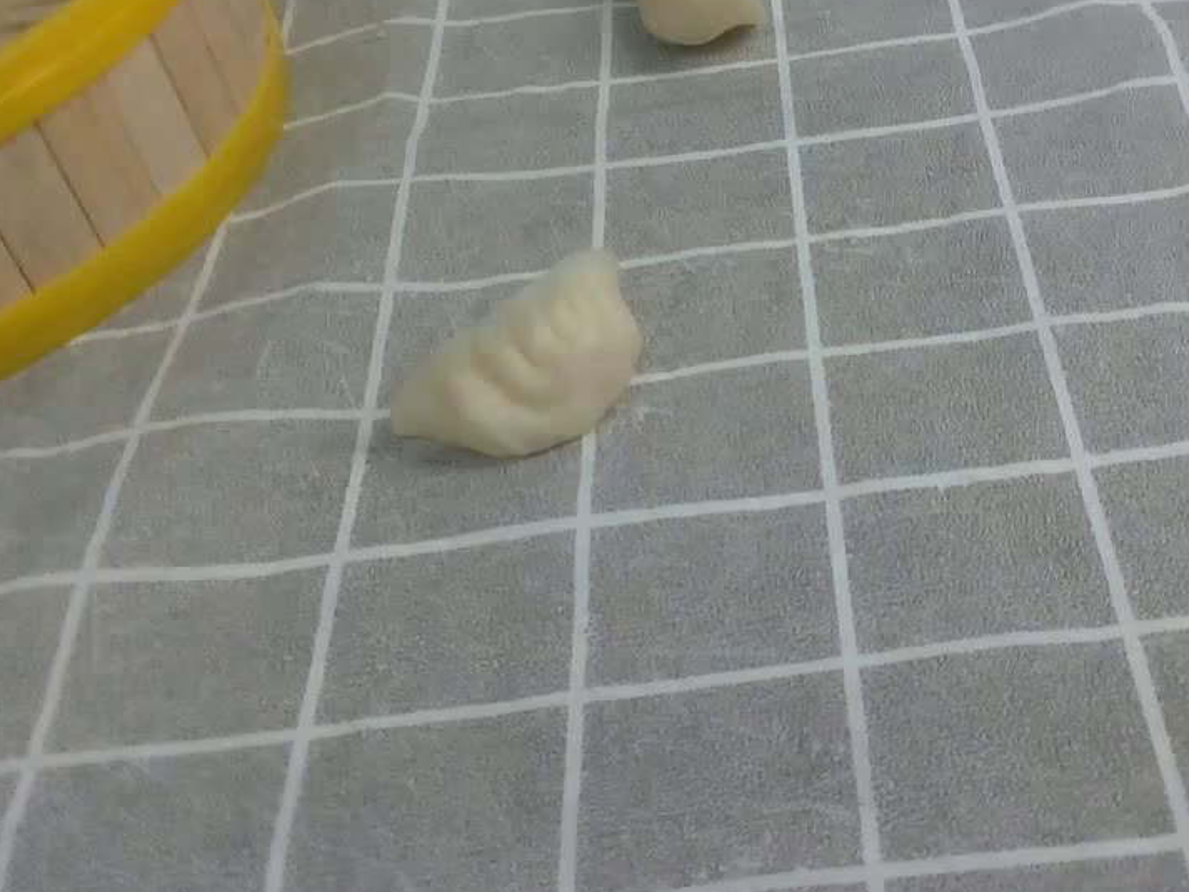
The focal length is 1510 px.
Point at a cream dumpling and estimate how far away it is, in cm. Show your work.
Position in the image: (522, 362)
Opposite edges: (432, 442), (631, 310)
Apparent size = √((631 - 432)² + (442 - 310)²) = 239 px
Physical size ≈ 4.8 cm
Depth = focal length × physical size / apparent size = 1510 × 4.8 / 239 = 30.3 cm
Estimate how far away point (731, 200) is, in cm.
36.1
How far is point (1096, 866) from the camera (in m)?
0.230
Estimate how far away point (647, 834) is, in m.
0.243
